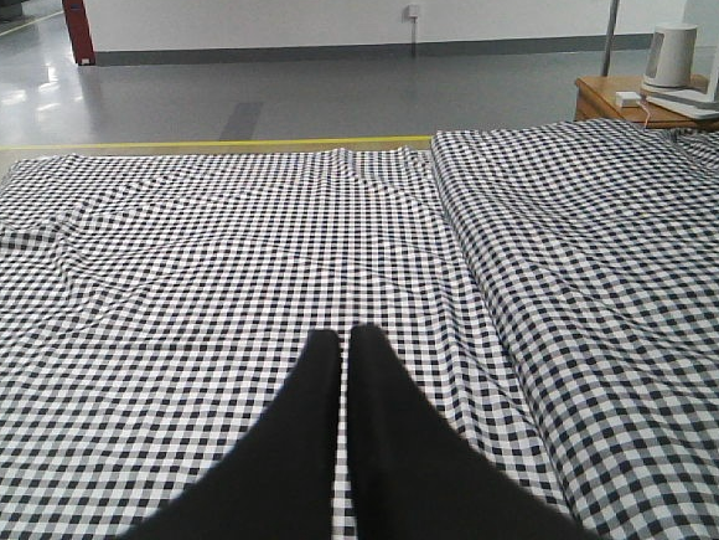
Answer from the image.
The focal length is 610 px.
### From end to end, how long is the white cylinder? No need to be exact.
I'd put the white cylinder at 18 centimetres.

